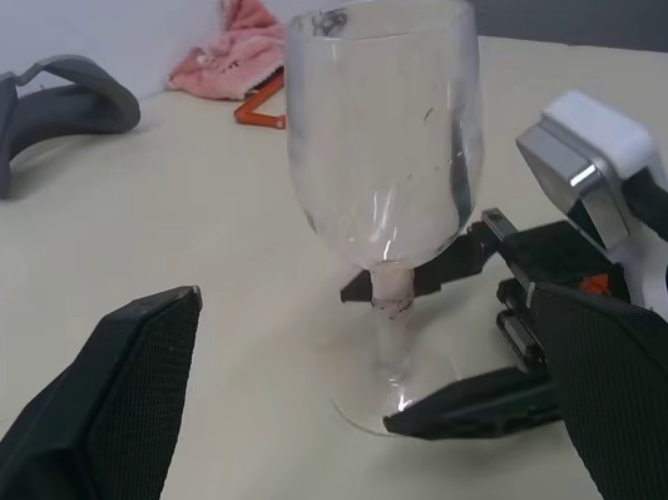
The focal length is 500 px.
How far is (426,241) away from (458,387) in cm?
6.3

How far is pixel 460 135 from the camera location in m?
0.159

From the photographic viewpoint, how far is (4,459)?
0.182ft

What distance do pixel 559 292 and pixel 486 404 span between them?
0.344 feet

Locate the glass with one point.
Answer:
(382,144)

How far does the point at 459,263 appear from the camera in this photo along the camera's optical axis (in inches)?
10.16

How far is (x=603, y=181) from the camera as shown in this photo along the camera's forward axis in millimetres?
157

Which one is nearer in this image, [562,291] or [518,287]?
[562,291]

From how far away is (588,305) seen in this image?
8.4 centimetres

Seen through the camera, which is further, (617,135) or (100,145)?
(100,145)

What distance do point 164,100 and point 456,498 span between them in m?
0.578

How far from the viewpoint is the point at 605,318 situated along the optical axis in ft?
0.256

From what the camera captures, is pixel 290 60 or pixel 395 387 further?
pixel 395 387

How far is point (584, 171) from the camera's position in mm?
159

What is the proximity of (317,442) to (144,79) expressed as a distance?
0.562 m

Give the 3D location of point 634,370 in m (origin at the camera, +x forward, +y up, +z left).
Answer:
(0.071, -0.017, -0.043)

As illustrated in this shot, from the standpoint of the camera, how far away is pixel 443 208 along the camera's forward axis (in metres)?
0.168

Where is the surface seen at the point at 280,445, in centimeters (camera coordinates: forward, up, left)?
(22.8, -9.1, 2.5)
